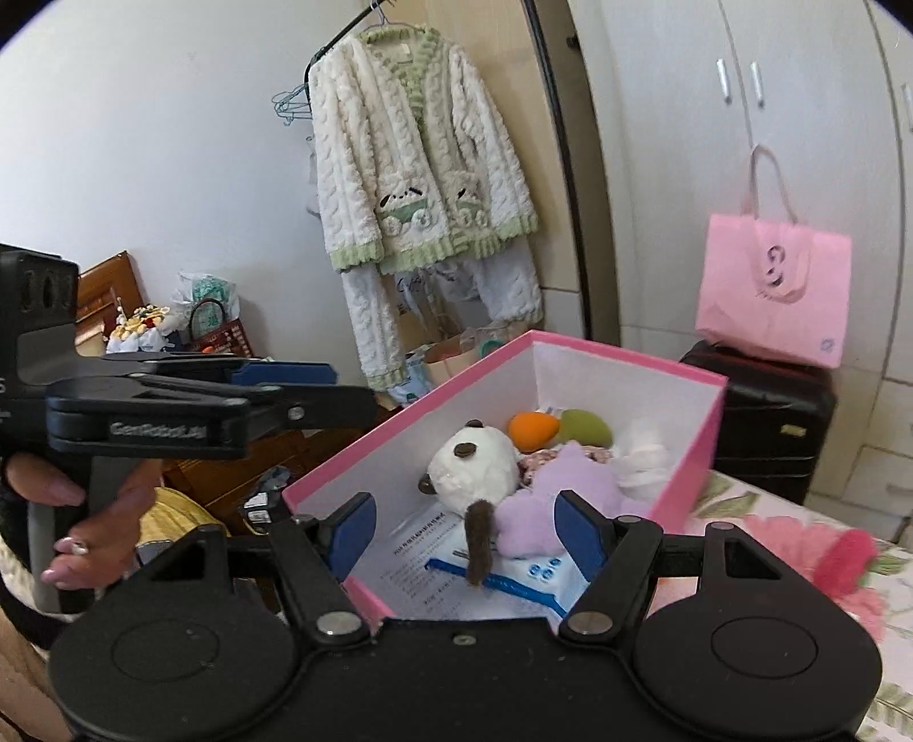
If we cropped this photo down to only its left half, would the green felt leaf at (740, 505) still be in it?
no
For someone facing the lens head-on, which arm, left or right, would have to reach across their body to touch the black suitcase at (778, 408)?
right
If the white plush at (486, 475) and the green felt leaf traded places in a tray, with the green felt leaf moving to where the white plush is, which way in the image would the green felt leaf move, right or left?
left
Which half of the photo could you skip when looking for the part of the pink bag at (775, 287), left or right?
left
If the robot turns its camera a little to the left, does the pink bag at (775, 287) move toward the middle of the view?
no
